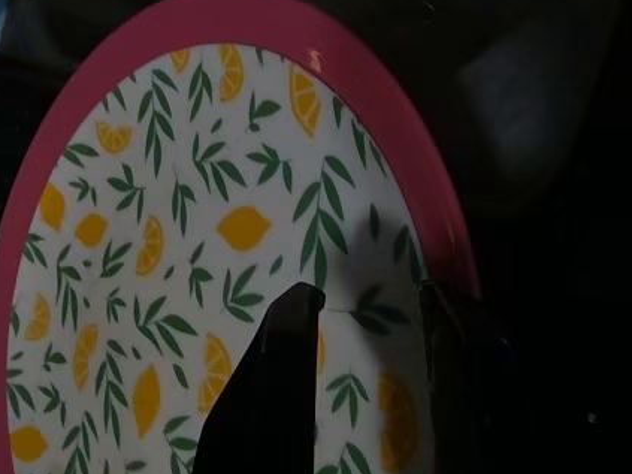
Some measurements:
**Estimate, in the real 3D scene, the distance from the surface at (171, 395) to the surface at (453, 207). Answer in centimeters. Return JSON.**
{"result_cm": 11.2}

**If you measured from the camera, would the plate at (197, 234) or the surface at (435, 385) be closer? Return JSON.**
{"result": "surface at (435, 385)"}

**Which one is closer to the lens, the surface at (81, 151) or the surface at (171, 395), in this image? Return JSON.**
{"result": "surface at (171, 395)"}

